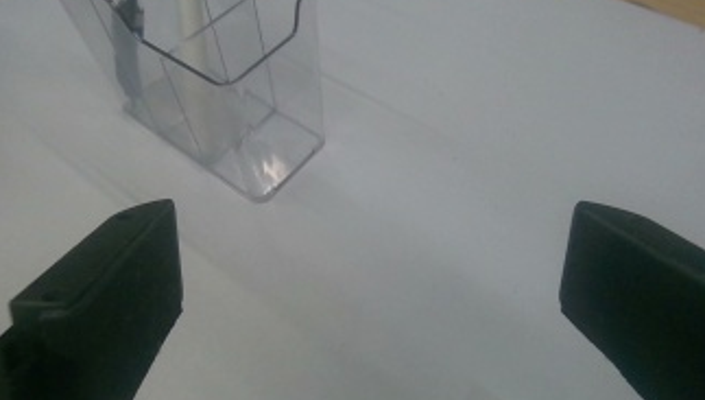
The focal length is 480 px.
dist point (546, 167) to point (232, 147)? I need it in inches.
About 6.8 in apart.
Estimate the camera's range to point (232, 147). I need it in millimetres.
Looks like 221 mm.
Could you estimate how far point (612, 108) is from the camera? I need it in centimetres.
I'd say 29.8 cm.
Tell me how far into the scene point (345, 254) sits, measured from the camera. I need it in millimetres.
Its depth is about 239 mm.
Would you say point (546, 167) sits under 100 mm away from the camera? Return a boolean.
False
